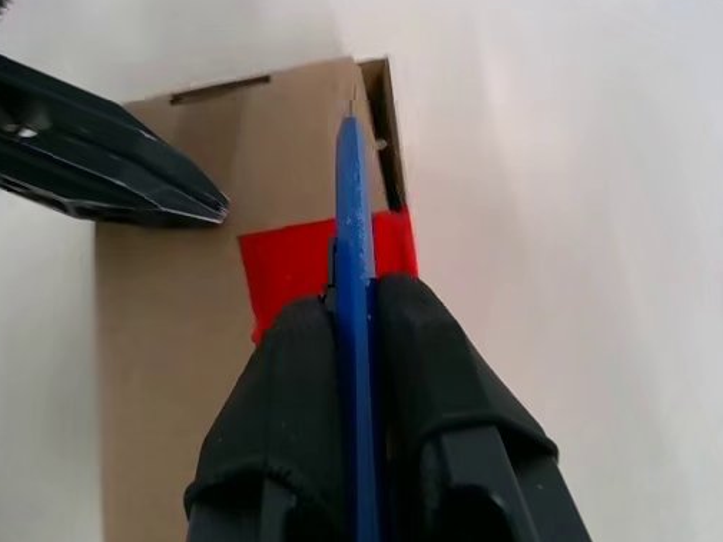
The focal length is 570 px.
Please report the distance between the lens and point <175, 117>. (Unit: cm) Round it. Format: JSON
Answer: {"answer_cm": 17}
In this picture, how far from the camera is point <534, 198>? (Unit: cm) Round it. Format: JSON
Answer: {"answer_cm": 25}
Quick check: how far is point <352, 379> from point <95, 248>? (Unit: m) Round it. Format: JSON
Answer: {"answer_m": 0.12}
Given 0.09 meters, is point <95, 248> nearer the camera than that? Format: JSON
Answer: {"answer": false}
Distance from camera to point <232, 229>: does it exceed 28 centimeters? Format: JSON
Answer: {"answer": false}
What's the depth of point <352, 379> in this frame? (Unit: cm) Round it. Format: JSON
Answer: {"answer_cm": 7}
